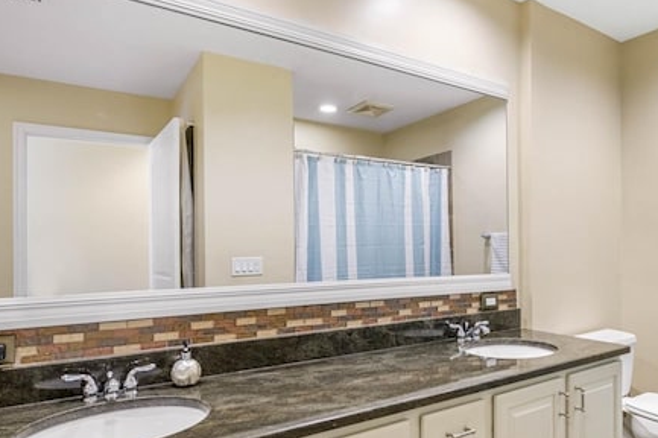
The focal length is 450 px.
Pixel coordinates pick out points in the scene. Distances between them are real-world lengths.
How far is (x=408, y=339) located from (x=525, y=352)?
21.5 inches

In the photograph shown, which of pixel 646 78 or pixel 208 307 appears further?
pixel 646 78

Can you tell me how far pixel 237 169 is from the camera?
1.70 metres

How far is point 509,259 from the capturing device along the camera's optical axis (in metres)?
2.37

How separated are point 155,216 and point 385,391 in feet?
3.11

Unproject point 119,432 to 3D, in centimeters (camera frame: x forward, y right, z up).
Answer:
(124, -57, -59)

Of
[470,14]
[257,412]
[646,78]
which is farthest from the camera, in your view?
[646,78]

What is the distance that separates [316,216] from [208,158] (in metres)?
0.48

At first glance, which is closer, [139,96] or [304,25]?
[139,96]

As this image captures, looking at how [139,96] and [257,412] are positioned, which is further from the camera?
[139,96]

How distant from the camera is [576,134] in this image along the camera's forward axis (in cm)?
263

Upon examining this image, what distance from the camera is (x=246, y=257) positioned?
169 cm

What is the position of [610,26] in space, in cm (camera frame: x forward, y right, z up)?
(274, 173, 118)

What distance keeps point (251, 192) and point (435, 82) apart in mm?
1101

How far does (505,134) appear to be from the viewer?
95.5 inches

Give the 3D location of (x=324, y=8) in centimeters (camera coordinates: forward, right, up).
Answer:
(191, -1, 86)

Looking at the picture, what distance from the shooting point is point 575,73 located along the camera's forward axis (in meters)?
2.66

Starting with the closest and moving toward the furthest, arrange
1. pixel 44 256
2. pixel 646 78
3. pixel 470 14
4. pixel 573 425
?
1. pixel 44 256
2. pixel 573 425
3. pixel 470 14
4. pixel 646 78

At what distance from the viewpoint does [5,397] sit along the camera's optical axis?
4.16 ft

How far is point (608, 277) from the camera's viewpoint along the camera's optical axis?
2.75m

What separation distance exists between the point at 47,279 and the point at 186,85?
763mm

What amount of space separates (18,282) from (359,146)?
52.3 inches

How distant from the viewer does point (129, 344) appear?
1450 mm
